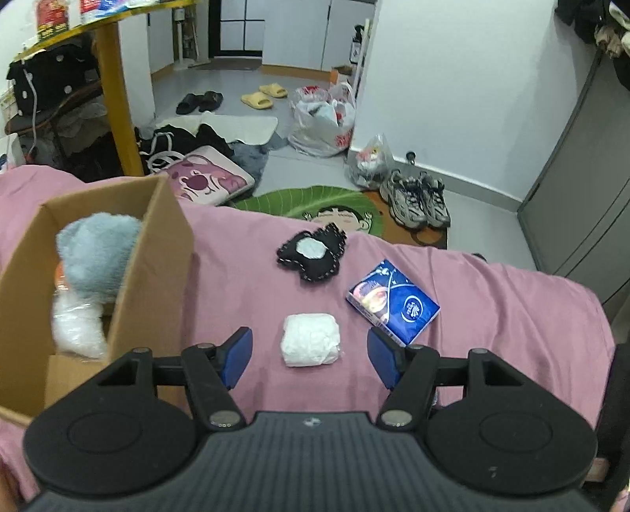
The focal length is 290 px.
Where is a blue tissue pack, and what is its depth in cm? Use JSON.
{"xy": [386, 297], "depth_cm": 25.0}
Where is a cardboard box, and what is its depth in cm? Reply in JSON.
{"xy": [158, 326], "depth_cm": 16.8}
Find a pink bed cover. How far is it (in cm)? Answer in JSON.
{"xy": [545, 324], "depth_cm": 25.8}
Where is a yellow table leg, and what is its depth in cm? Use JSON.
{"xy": [132, 158], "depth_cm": 82.6}
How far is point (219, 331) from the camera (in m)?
0.239
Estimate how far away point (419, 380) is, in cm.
7.6
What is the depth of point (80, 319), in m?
0.180
